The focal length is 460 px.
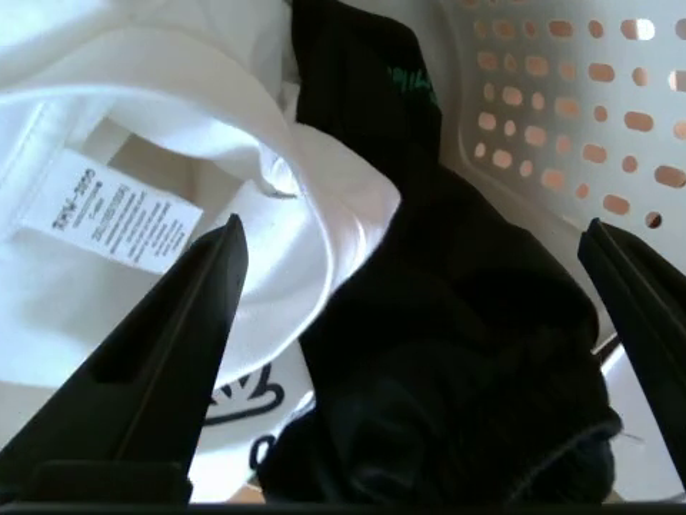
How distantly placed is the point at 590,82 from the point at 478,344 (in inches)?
11.05

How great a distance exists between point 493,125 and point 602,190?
0.141 metres

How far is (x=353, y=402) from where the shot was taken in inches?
8.80

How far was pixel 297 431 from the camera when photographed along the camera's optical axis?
0.241 metres

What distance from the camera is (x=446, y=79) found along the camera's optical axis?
49.3 centimetres

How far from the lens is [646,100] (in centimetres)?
32.8

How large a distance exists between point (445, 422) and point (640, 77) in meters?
0.301

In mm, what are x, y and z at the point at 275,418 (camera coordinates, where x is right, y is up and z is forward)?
(-29, -69, 200)

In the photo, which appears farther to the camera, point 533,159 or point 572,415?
point 533,159

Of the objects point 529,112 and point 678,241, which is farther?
point 529,112

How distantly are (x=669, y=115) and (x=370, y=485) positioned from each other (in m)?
0.326

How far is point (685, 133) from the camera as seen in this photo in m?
0.313

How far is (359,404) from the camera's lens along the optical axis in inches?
8.72

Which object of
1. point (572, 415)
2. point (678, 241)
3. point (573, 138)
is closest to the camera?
point (572, 415)

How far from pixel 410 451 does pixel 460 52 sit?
414 millimetres

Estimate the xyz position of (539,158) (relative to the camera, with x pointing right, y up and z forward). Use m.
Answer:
(0.190, 0.096, 0.431)

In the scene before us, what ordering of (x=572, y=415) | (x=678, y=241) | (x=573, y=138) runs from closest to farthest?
(x=572, y=415) → (x=678, y=241) → (x=573, y=138)

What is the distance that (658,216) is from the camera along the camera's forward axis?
0.340 metres

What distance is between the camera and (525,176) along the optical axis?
0.443 m

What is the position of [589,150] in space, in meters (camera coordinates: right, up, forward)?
(0.214, 0.093, 0.384)

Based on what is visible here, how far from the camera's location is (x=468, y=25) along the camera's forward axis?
1.473 ft

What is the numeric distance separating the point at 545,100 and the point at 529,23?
0.068 metres
